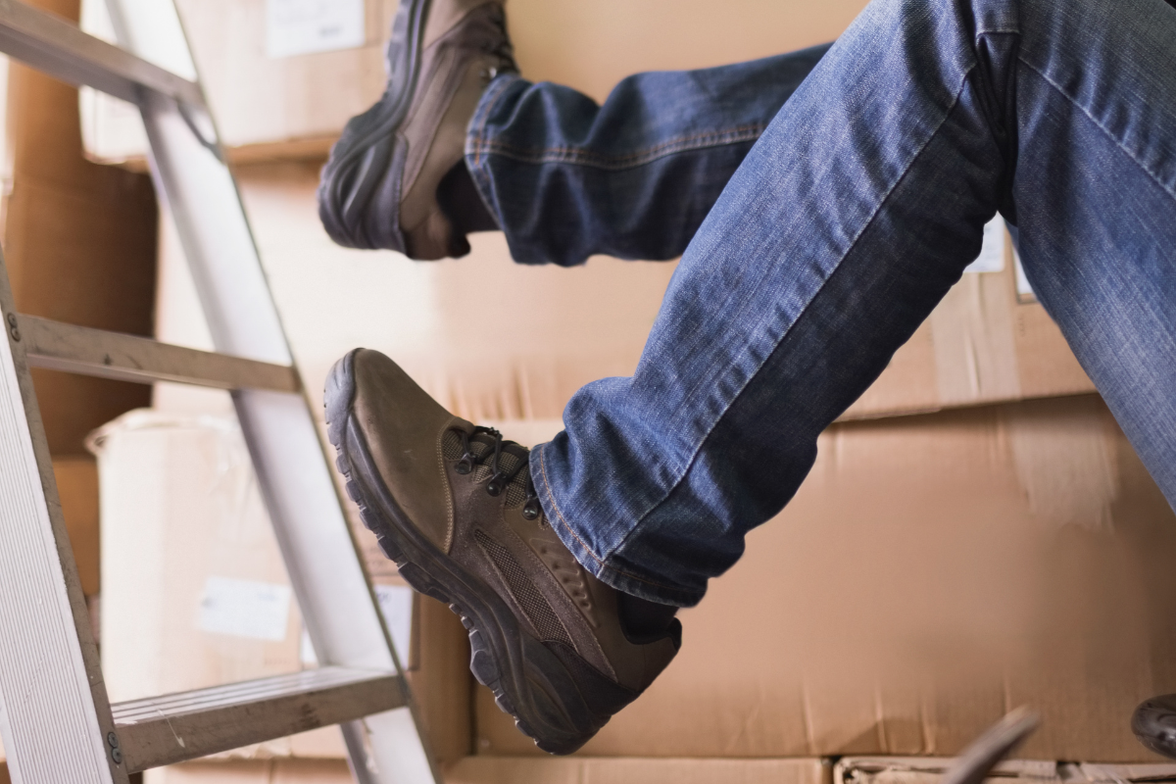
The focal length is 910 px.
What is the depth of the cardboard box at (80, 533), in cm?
119.6
